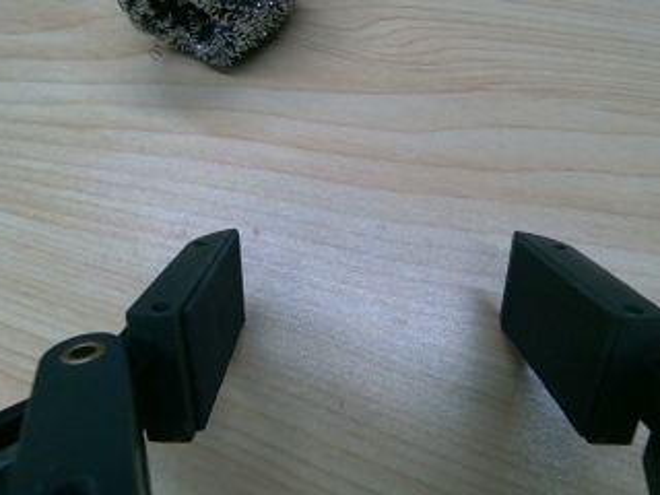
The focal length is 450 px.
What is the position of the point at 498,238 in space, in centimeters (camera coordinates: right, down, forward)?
(4.5, -0.2, 11.9)

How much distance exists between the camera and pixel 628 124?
13.8 centimetres

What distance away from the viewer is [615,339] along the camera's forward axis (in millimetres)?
64

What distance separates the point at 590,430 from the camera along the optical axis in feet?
0.225

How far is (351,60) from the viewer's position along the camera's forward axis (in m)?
0.150

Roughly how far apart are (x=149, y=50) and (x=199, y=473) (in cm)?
13.4

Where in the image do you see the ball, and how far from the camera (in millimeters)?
(209, 21), 134 millimeters

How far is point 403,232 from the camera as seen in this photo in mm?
120

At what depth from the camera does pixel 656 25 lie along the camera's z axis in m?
0.160

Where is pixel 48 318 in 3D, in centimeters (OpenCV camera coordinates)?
(-6.8, 1.7, 10.9)

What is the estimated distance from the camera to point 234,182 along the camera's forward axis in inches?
5.01

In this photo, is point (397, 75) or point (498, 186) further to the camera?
point (397, 75)

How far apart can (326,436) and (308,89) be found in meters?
0.103

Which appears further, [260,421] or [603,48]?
[603,48]

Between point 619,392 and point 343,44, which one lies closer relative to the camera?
point 619,392

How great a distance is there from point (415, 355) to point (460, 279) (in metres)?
0.024

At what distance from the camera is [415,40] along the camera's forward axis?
0.156 meters

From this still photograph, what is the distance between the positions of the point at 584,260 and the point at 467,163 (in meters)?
0.058
